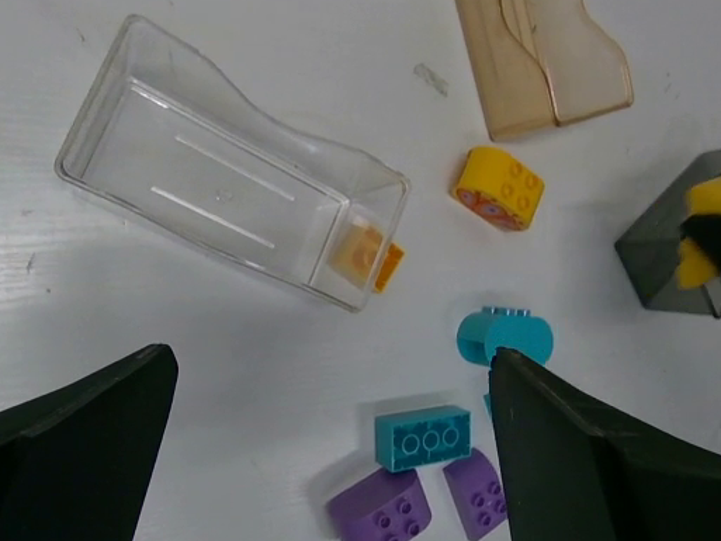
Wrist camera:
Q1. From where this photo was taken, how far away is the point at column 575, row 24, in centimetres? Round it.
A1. 41 centimetres

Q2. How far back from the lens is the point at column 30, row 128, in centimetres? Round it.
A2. 28 centimetres

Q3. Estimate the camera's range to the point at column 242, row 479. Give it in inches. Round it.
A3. 13 inches

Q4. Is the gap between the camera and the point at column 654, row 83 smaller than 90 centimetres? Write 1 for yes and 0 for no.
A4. 1

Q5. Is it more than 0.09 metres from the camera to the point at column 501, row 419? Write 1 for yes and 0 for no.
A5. 1

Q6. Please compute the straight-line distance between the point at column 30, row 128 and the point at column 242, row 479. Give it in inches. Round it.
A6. 9 inches

